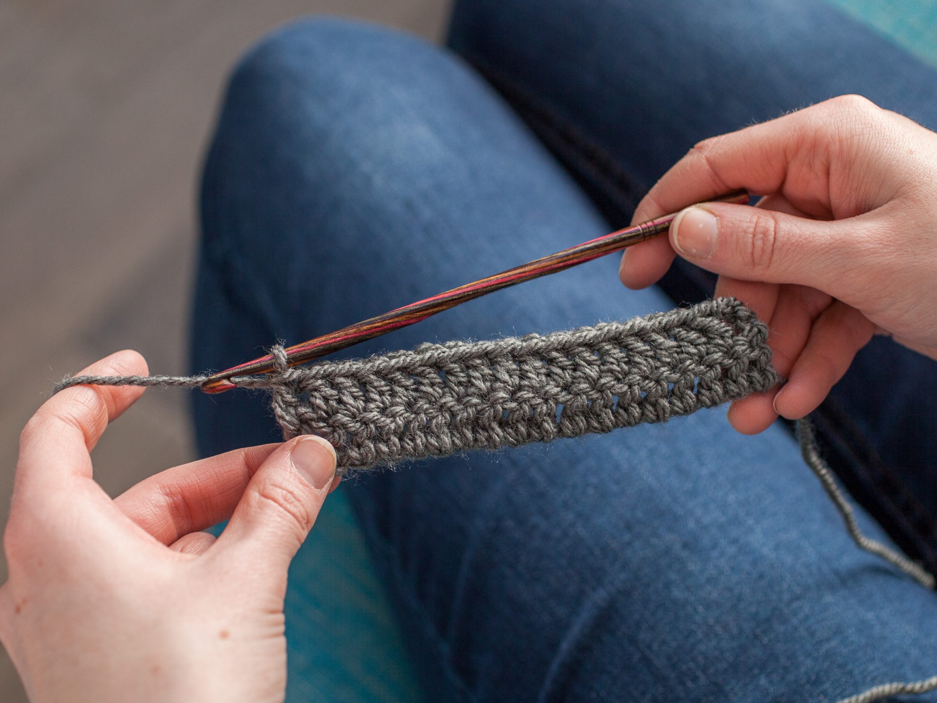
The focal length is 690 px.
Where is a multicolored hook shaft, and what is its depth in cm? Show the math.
Location: (452, 299)
Endpoints: (201, 388), (745, 194)
Size in the image = √((745 - 201)² + (388 - 194)²) = 578 px
Actual size ≈ 15.0 cm
Distance = focal length · actual size / size in the image = 690 · 15.0 / 578 = 17.9 cm
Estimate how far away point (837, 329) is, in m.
0.210
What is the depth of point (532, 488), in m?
0.210
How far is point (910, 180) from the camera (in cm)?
17.5
